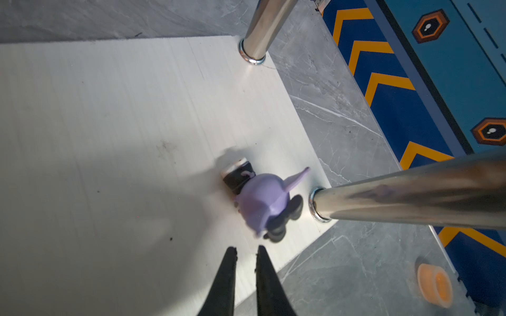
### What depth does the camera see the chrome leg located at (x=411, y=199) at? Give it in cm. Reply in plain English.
It's about 9.6 centimetres away.

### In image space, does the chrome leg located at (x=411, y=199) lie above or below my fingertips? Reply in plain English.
In the image, the chrome leg located at (x=411, y=199) is above the fingertips.

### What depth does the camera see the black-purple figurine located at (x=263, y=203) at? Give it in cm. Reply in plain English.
It's about 10.5 centimetres away.

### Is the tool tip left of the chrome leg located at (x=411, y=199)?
Yes.

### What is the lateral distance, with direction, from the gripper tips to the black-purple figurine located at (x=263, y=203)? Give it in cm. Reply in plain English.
0.9 centimetres right or so.

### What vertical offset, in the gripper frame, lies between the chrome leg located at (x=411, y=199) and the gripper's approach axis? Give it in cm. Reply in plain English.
Offset is 2.4 centimetres up.

